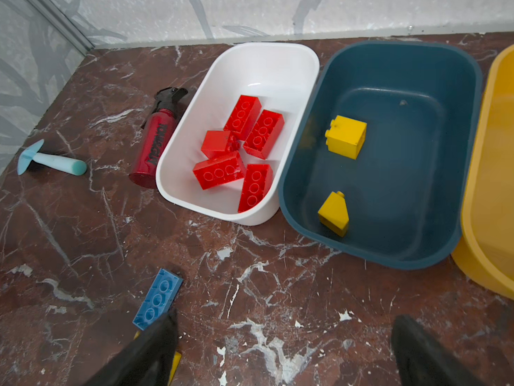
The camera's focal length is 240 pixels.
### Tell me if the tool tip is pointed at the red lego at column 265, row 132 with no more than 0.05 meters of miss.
Yes

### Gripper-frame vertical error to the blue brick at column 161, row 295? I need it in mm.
149 millimeters down

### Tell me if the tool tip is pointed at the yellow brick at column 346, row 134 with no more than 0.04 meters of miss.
No

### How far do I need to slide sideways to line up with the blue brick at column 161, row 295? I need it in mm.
144 millimeters to the left

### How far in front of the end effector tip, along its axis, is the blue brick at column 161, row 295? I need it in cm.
Roughly 14.2 centimeters

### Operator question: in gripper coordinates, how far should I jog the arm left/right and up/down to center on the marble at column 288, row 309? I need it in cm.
1.1 centimeters to the right / 13.8 centimeters down

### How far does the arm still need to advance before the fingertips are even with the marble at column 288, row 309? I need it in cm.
Roughly 11.3 centimeters

